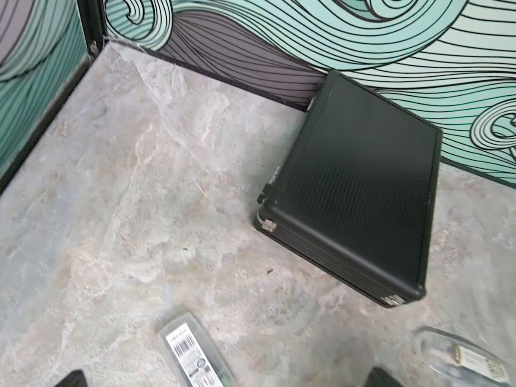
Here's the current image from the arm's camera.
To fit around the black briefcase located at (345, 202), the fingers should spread 20.4 cm.
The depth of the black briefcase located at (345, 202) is 35.6 cm.
